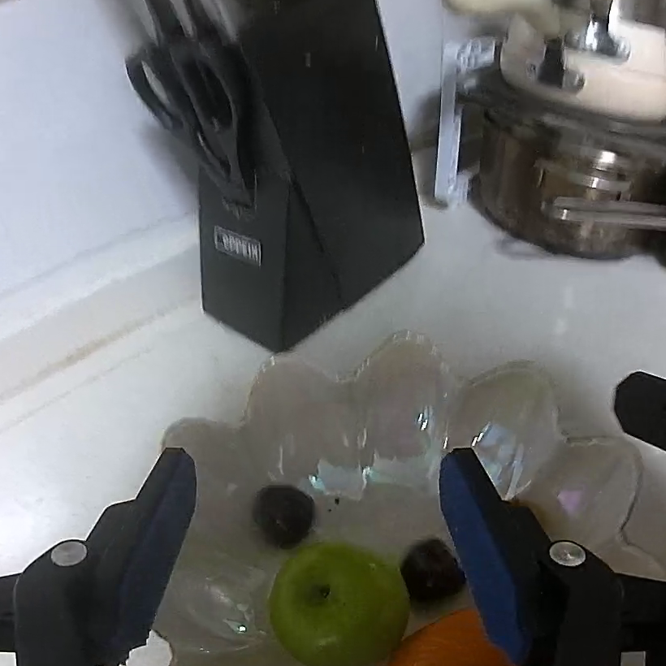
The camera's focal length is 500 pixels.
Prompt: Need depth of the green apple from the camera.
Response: 14.9 cm

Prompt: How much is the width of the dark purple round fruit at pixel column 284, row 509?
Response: 2.6 cm

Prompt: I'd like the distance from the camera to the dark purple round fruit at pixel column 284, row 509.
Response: 20.1 cm

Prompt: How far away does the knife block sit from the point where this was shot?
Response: 30.0 cm

